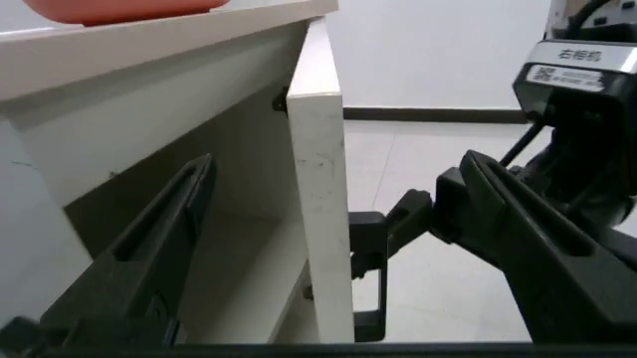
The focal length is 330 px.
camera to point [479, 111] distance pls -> 160.0 cm.
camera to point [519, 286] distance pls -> 9.3 cm.
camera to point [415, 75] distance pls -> 166.6 cm.
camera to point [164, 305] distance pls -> 8.3 cm.
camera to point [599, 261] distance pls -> 7.6 cm.
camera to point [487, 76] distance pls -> 154.4 cm.
